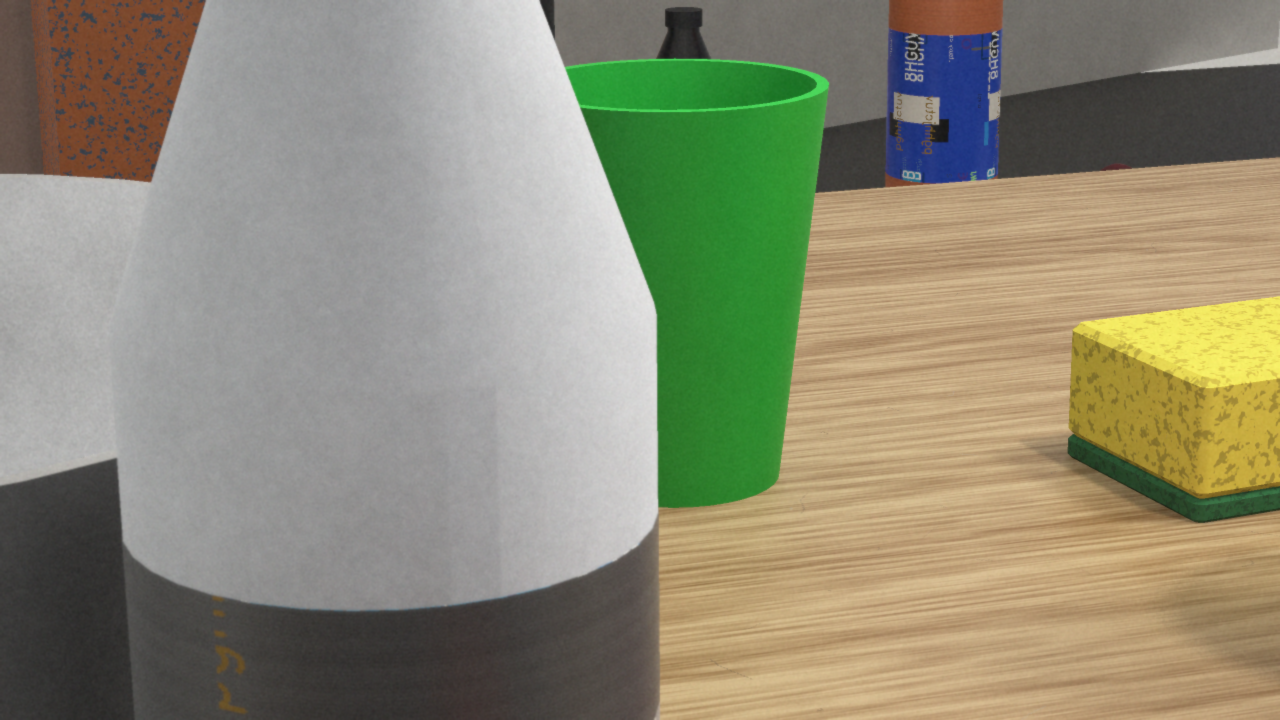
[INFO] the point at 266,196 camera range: 0.247 m
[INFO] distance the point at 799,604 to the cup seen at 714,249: 0.092 m
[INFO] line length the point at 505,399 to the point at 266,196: 0.031 m
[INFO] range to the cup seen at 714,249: 0.598 m
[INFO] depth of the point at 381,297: 0.245 m
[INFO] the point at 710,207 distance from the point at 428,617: 0.350 m
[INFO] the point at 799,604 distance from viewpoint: 0.560 m
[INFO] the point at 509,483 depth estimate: 0.251 m
